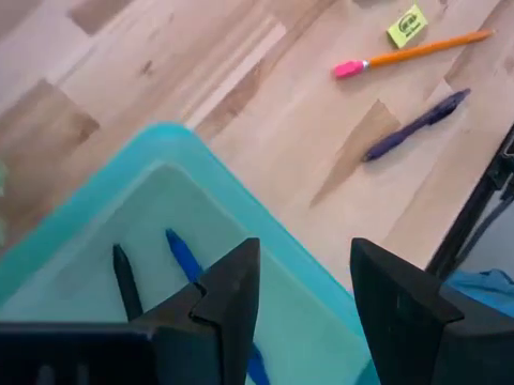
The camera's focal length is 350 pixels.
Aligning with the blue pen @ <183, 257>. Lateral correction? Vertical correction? left 7.7 cm, down 6.7 cm
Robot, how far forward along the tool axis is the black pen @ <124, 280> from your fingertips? 9.7 cm
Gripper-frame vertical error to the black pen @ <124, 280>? down 7.5 cm
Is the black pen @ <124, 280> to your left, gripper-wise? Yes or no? yes
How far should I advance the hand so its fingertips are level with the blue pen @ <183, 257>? 11.5 cm
